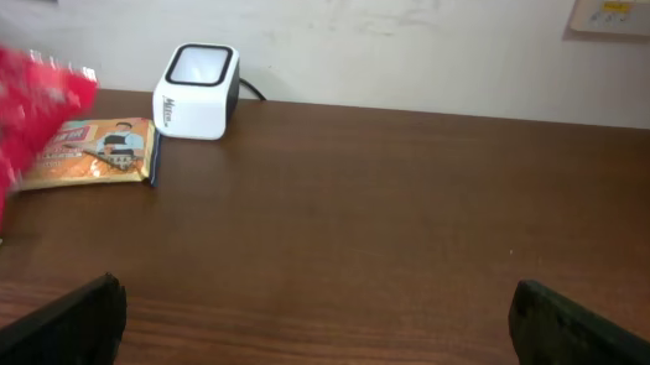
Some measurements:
Input: tcp to the red snack bag located at (29, 92) along the approach axis, how far
Measure in cm.
Output: About 22.6 cm.
